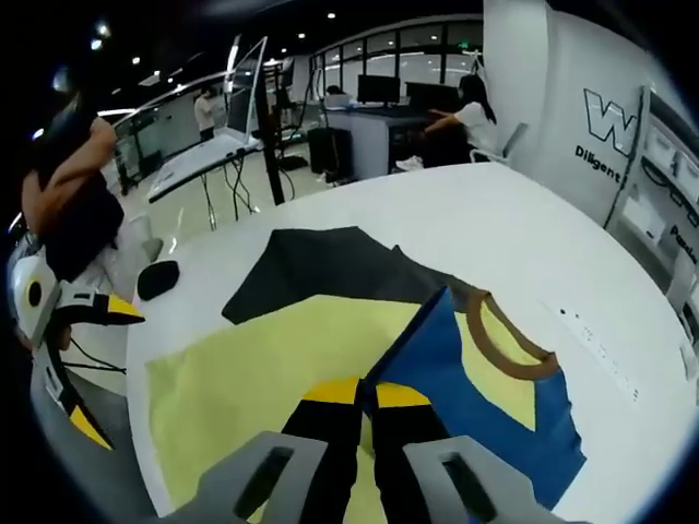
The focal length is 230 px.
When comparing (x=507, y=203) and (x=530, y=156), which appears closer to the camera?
(x=507, y=203)

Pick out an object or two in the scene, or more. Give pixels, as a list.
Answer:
- blue sleeve (459, 383)

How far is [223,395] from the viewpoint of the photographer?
0.573 feet

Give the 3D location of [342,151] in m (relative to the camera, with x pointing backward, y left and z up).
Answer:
(-2.161, 0.207, 1.271)

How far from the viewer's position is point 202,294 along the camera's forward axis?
0.269 metres

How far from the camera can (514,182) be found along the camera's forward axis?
59.5cm

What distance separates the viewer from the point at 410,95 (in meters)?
2.675

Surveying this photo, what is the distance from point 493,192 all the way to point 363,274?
45.7cm

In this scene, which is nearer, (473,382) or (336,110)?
(473,382)

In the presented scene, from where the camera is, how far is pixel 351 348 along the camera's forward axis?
0.722 feet

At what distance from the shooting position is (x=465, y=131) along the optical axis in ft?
4.707

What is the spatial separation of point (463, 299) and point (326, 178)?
7.264 feet

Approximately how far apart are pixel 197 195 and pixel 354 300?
3.366 meters

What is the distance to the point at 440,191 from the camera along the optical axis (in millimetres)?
484

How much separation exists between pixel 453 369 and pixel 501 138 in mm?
2339

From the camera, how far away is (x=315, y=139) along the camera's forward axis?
6.958 feet

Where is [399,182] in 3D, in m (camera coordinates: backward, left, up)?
(-0.512, -0.087, 0.214)

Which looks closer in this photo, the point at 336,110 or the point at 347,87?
the point at 336,110
